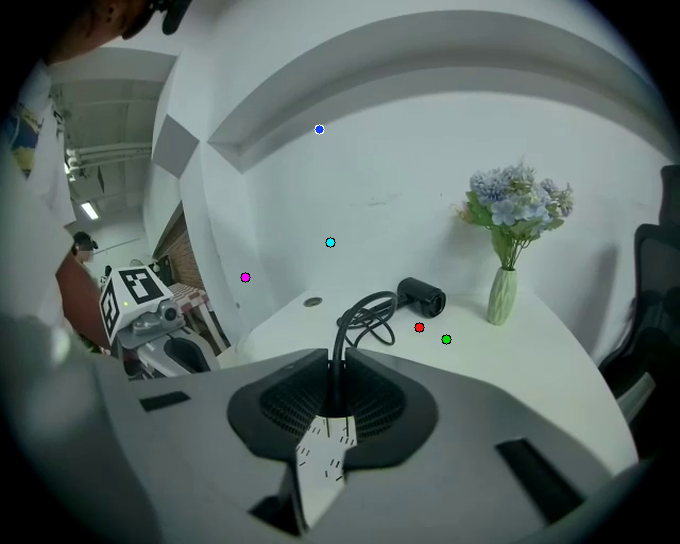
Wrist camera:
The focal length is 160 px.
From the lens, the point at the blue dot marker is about 0.43 m away.
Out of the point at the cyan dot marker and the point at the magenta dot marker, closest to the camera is the point at the cyan dot marker.
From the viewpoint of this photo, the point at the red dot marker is 0.34 m away.
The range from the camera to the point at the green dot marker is 0.28 m.
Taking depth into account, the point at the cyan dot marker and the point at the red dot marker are 0.38 m apart.
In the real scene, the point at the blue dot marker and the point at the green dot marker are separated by 0.69 m, point to point.
